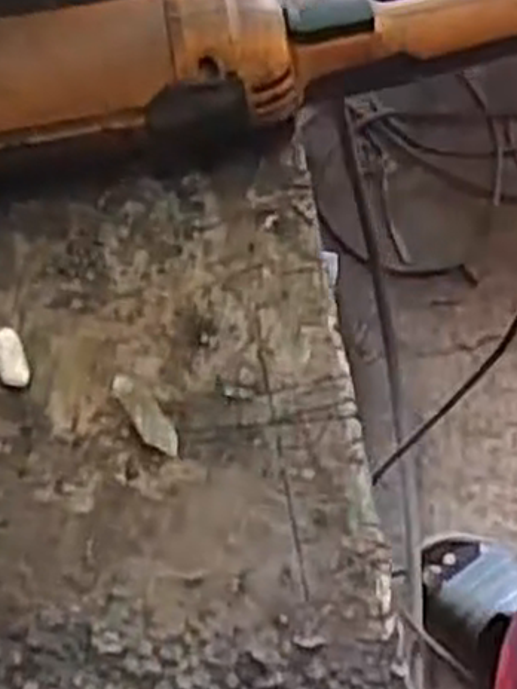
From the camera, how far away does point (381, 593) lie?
40.6 centimetres

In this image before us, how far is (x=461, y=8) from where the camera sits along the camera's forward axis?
0.44 meters

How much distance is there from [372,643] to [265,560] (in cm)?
4.7

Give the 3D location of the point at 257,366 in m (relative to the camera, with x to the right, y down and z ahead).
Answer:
(0.000, 0.008, 0.439)

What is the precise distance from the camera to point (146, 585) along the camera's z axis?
41.7cm

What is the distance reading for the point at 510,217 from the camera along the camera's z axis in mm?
1406

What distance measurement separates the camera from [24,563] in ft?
1.39

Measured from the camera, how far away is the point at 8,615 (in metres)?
0.42

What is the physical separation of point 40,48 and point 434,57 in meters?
0.16

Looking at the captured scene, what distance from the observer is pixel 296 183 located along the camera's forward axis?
1.513 feet

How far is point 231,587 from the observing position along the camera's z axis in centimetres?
41.4

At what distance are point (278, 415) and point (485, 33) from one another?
0.18 metres

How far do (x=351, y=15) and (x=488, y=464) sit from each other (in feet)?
3.15

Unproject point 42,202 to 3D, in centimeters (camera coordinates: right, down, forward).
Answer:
(-9.5, -6.2, 46.9)

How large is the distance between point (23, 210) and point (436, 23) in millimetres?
196

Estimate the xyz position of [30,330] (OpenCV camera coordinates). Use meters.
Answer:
(-0.095, -0.006, 0.451)

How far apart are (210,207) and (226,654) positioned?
177 mm

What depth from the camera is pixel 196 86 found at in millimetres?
420

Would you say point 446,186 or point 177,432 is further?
point 446,186

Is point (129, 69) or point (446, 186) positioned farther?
point (446, 186)
